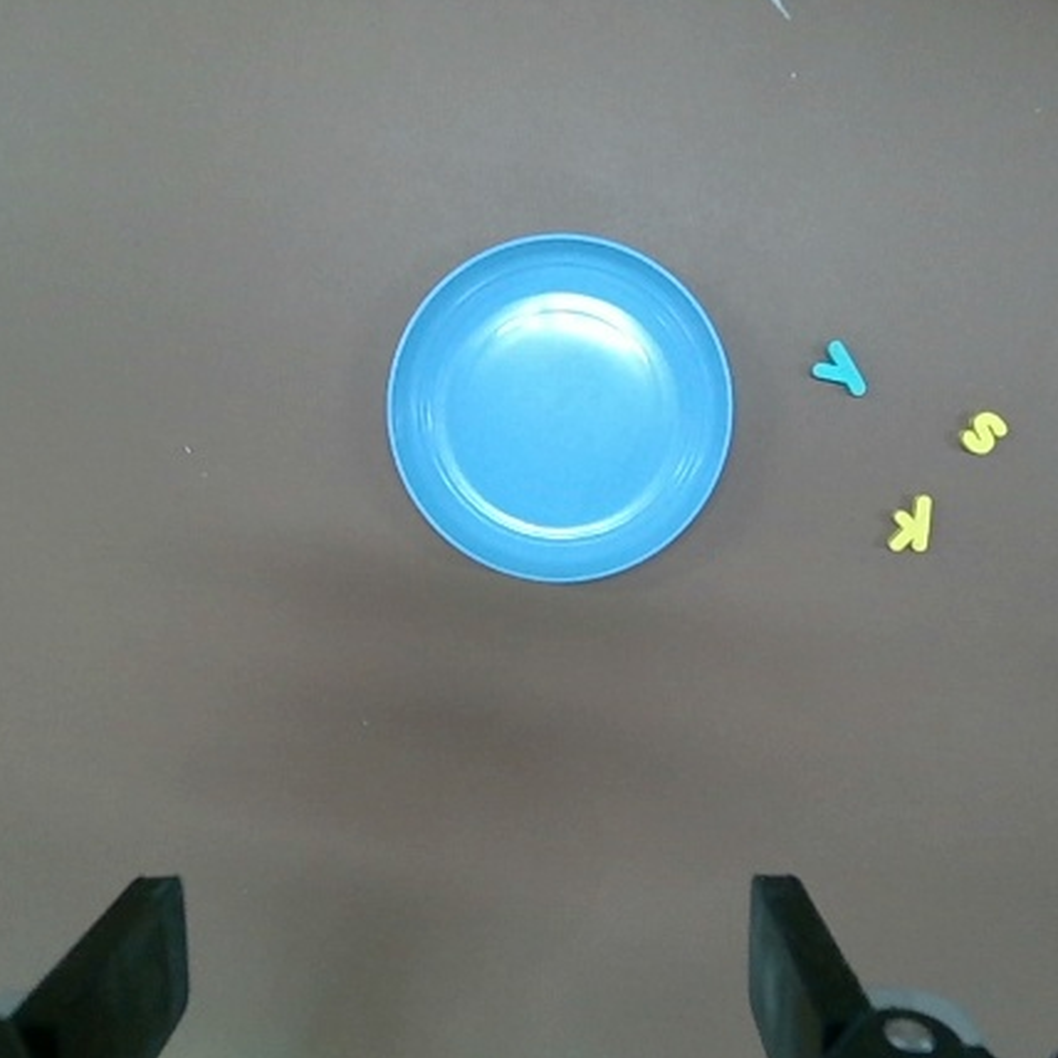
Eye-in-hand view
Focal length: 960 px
Query: How far into the scene is the blue plate, counting from the camera (centimetres)? No need to be exact.
Result: 56cm
Query: In the real world, how wide is the blue plate (centimetres)? No need to be exact.
Result: 20cm
